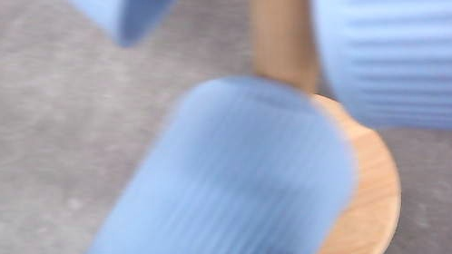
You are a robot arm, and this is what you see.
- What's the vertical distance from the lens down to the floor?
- about 276 mm
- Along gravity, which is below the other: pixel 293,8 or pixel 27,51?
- pixel 27,51
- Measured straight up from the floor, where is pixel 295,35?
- about 147 mm
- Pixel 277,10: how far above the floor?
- about 152 mm
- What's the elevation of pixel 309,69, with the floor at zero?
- about 134 mm
